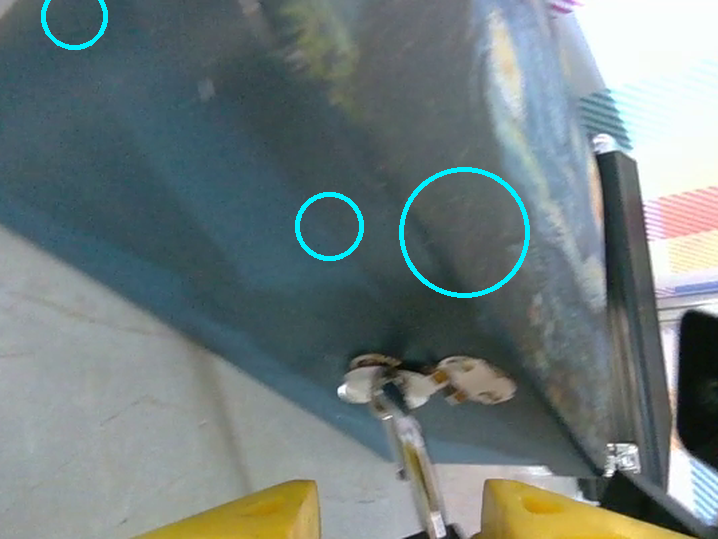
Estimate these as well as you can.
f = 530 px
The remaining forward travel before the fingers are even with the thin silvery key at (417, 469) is 12 mm.
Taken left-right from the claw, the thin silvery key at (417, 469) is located 4 mm right.
